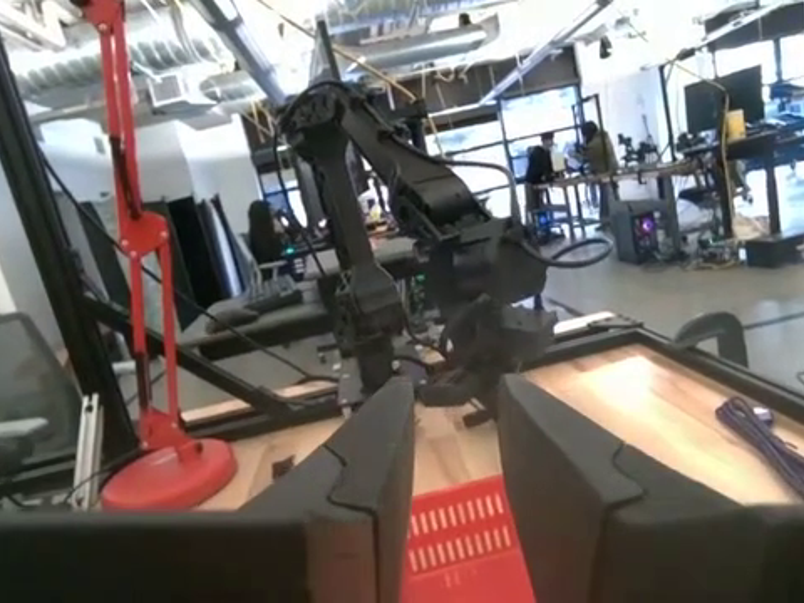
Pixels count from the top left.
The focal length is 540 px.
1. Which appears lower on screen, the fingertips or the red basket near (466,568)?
the red basket near (466,568)
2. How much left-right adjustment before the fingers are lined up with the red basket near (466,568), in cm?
right: 3.2
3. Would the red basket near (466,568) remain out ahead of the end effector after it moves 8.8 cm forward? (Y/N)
Y
